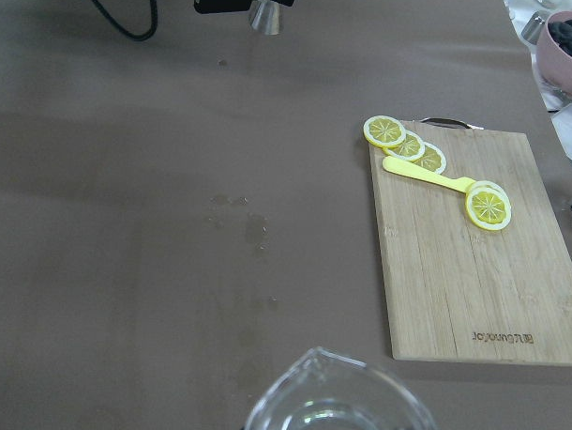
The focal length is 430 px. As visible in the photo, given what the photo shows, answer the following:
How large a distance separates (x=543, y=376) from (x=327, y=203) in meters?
0.30

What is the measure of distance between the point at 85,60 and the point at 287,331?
46.7 centimetres

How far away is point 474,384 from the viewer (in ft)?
1.47

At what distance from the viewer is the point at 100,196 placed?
1.647 ft

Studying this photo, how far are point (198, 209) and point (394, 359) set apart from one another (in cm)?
27.2

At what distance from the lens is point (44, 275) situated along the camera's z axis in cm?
44.6

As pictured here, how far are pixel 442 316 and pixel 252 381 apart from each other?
211 millimetres

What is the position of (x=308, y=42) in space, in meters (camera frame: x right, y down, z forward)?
(0.037, -0.278, 0.697)

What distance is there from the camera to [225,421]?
0.40 metres

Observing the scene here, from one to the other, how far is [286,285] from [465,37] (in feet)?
1.92

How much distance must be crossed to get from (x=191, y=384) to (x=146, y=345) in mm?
59

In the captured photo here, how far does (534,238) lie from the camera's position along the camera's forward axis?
53.4cm

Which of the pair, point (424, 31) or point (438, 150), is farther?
point (424, 31)

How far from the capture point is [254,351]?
43.6 centimetres

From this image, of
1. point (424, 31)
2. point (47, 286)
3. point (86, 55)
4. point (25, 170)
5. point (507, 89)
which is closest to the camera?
point (47, 286)

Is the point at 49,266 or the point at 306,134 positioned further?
the point at 306,134

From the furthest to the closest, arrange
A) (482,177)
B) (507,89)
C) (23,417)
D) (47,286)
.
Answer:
(507,89)
(482,177)
(47,286)
(23,417)

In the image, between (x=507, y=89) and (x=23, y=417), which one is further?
(x=507, y=89)

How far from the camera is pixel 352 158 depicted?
22.98 inches

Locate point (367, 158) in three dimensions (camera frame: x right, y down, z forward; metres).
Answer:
(0.110, -0.077, 0.587)

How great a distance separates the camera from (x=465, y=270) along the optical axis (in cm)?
49.7

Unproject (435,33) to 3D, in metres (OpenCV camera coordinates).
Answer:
(0.264, -0.321, 0.759)

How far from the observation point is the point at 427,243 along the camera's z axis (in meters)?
0.51
